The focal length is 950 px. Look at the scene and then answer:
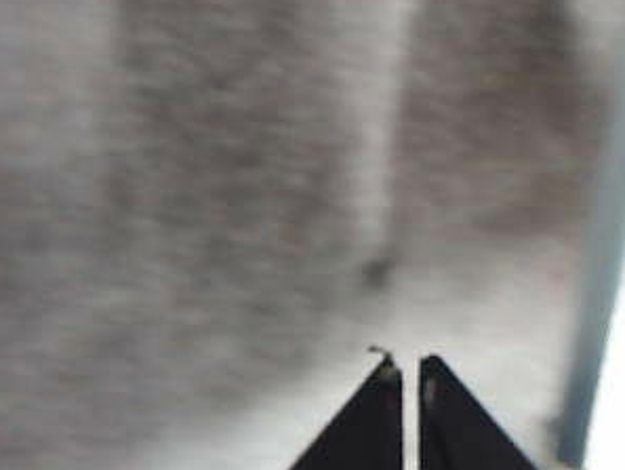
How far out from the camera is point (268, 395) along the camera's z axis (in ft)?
0.422

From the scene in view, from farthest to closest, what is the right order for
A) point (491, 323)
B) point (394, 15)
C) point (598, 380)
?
point (491, 323)
point (394, 15)
point (598, 380)

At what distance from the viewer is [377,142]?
12.8 centimetres

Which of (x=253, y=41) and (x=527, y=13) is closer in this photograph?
(x=253, y=41)

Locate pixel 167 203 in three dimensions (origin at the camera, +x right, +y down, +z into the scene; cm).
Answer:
(-1.6, -0.4, 11.2)

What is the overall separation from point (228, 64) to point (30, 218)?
28 mm

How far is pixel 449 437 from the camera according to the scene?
97 millimetres

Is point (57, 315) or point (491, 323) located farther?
point (491, 323)

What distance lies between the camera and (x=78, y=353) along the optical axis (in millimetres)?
110

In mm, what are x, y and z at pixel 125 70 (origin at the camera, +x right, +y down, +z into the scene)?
(-20, -18, 104)

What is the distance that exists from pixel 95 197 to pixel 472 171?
59 millimetres

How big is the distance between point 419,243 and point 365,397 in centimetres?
3.6

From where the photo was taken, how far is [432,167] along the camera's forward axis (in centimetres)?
13.6

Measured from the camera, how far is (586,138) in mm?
157

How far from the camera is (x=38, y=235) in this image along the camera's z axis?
0.340ft

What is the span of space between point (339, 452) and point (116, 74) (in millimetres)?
46

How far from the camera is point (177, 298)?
116mm

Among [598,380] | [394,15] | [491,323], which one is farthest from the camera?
[491,323]

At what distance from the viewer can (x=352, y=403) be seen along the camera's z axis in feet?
0.351

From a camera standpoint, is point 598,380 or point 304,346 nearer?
point 598,380

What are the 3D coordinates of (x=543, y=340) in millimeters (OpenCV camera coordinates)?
(40, 18, 165)

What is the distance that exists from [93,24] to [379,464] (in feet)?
0.174

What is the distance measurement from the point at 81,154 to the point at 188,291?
22 mm
